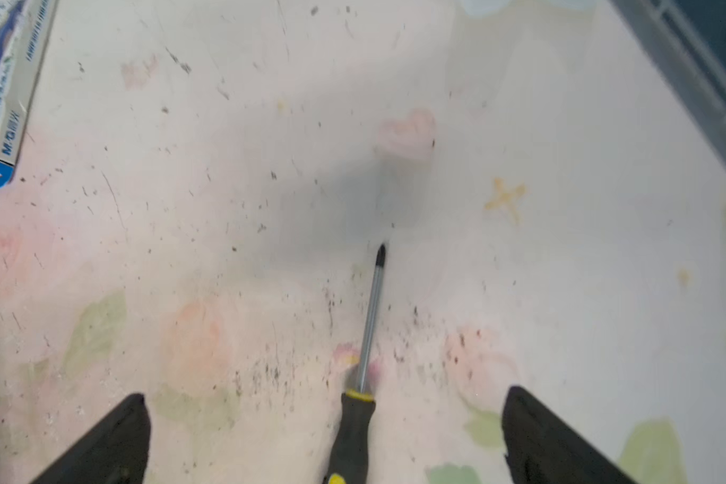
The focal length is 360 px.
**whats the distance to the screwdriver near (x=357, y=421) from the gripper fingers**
10.4 centimetres in a straight line.

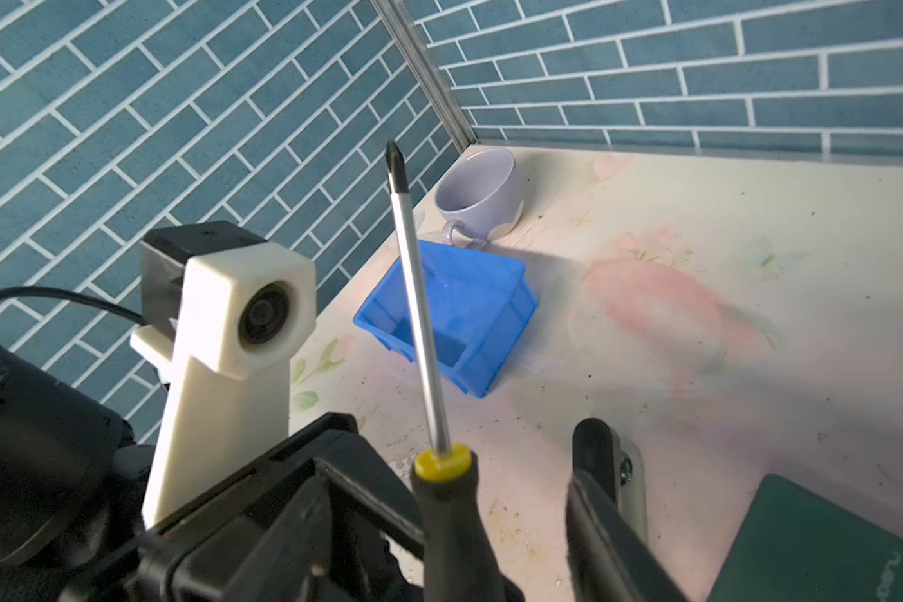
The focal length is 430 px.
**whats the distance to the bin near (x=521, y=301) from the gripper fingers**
38.2 centimetres in a straight line.

